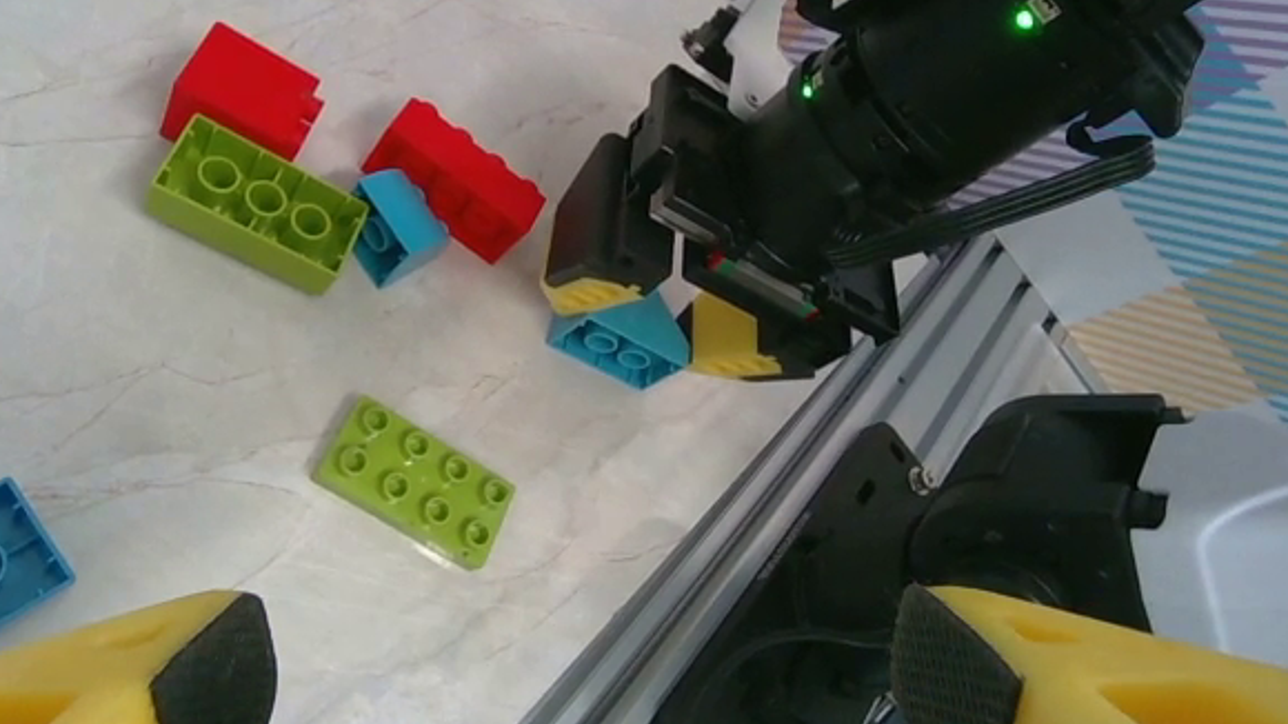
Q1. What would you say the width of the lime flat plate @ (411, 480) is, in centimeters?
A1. I'd put it at 3.2 cm.

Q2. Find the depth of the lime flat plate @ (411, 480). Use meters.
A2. About 0.287 m.

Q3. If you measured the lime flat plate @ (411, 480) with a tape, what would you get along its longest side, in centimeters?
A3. 6.4 cm end to end.

